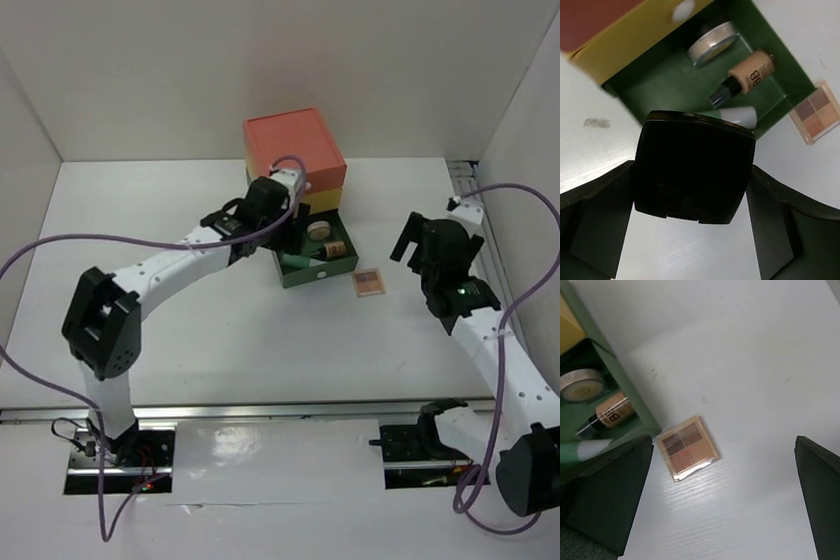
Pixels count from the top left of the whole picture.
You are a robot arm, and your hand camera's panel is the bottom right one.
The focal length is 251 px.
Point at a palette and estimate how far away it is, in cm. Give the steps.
Position in the image: (687, 448)
Opposite edges: (664, 460), (708, 436)
Apparent span = √((708 - 664)² + (460 - 436)²) = 50 px
True span ≈ 6.9 cm
Depth = focal length · true span / apparent span = 251 · 6.9 / 50 = 34.6 cm
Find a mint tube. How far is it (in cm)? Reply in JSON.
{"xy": [570, 449], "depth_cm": 33.8}
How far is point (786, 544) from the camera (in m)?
0.302
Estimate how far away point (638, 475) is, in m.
0.129
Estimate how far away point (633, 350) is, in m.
0.392
